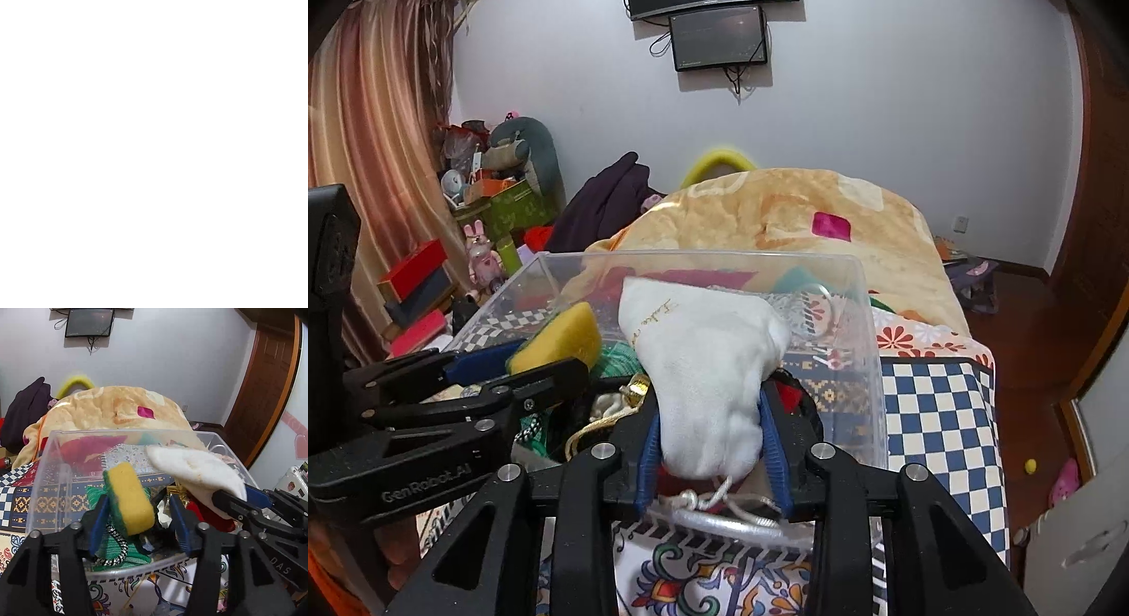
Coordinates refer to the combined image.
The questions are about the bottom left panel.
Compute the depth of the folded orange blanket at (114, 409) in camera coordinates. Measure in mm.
Somewhere near 608 mm.
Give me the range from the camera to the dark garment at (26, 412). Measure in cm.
Close to 44.1 cm.
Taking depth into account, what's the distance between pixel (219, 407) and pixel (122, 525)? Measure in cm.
The distance is about 234.7 cm.
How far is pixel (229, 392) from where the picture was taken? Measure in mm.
Somewhere near 1860 mm.
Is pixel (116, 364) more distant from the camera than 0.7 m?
Yes
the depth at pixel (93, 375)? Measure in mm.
Roughly 1115 mm from the viewpoint.
